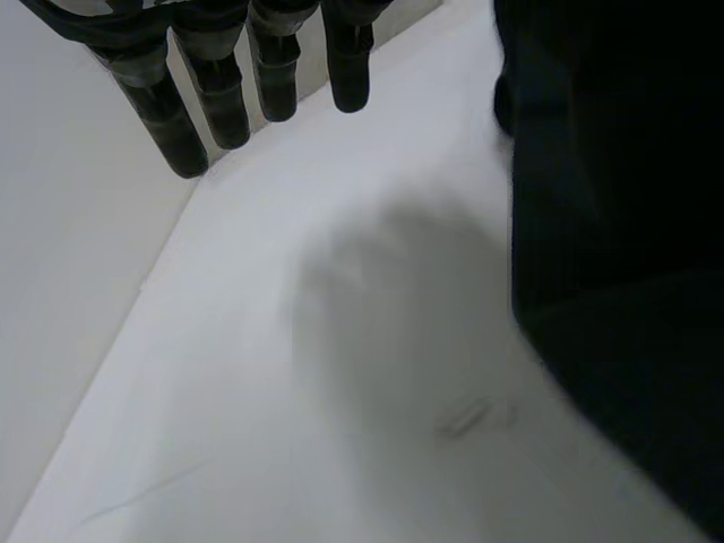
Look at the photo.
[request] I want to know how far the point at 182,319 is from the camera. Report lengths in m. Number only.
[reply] 0.315
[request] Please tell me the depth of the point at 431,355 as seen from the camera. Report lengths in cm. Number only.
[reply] 15.7
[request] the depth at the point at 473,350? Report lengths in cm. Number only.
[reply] 14.8
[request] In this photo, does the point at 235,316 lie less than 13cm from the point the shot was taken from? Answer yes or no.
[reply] no
